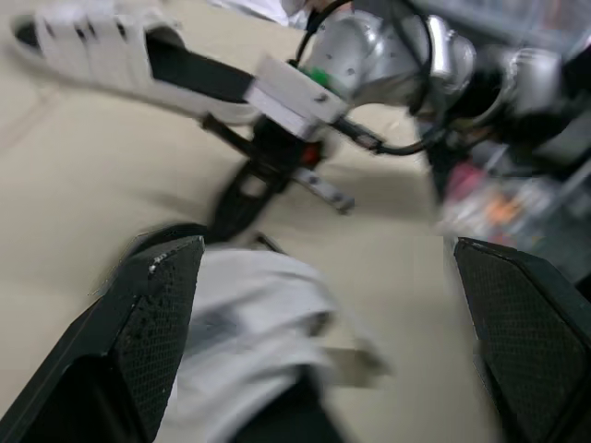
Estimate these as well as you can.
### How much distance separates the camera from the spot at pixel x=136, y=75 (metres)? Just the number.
0.350

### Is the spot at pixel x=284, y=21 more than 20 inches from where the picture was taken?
Yes

